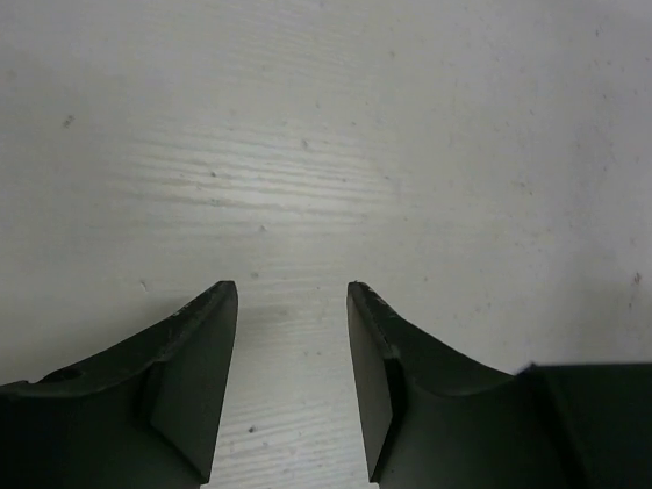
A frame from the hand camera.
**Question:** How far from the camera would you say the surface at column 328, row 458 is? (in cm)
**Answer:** 19.7cm.

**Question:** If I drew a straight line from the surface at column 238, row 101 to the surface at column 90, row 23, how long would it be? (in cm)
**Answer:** 6.1cm.

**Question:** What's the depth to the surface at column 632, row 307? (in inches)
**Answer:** 11.7in.

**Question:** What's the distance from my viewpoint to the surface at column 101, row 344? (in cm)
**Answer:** 15.9cm.

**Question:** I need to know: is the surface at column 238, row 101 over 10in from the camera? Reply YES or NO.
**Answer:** NO.

